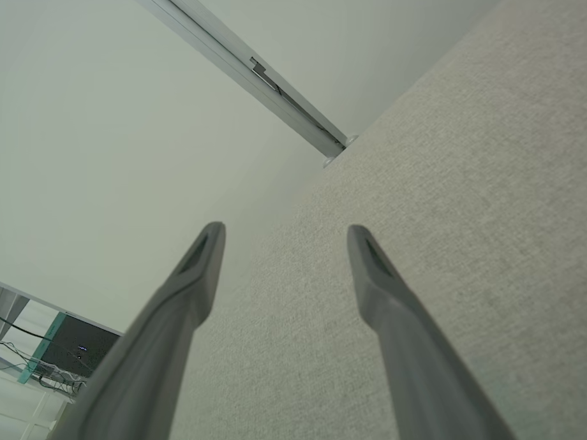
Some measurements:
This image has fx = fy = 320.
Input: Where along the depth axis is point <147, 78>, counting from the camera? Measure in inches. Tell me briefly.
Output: About 23.6 inches.
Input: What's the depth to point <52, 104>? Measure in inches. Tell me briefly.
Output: 24.4 inches or so.
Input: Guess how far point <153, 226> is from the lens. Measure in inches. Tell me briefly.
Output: Around 32.3 inches.
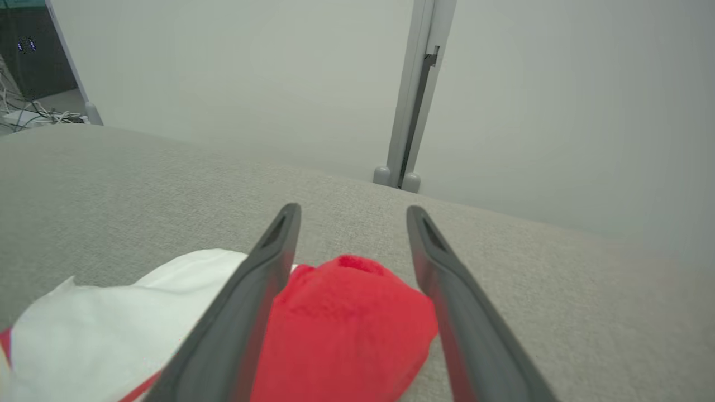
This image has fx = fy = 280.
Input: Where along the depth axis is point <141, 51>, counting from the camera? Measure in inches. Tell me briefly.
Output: About 26.6 inches.
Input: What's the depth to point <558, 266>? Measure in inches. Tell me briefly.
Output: 10.5 inches or so.
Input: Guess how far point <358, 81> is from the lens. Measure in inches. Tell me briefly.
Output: Around 22.0 inches.
